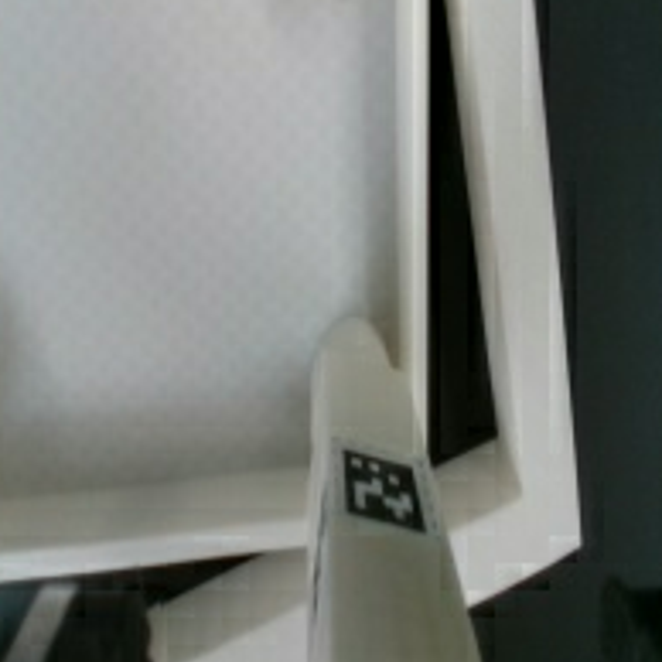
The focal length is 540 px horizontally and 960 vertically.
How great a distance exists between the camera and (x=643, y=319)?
0.717ft

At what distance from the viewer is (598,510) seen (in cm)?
23.3

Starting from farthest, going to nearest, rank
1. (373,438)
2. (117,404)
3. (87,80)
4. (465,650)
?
(117,404) > (87,80) > (373,438) > (465,650)

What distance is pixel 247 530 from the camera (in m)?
0.205

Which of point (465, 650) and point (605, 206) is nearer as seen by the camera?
point (465, 650)

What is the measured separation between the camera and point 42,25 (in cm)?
19.0

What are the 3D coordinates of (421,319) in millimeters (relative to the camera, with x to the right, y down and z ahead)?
(33, -2, 199)

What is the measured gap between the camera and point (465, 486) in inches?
8.45

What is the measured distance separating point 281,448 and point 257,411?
0.013 meters

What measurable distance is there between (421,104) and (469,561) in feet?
0.324

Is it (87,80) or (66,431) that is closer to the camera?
(87,80)

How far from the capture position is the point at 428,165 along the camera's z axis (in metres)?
0.203

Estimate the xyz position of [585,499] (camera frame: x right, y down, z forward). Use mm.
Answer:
(110, 41, 232)

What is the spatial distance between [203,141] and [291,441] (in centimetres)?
7.5

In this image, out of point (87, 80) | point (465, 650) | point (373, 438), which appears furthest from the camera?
point (87, 80)

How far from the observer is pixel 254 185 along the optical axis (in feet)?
0.662

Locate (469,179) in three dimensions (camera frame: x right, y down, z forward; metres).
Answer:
(0.051, -0.031, 0.197)

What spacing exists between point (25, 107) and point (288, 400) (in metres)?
0.112

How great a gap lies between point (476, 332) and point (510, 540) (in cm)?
4.7

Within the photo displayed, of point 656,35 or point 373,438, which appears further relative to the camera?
point 656,35

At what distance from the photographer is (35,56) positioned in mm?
191

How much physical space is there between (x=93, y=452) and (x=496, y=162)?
6.52 inches

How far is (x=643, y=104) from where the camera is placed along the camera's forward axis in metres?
0.203
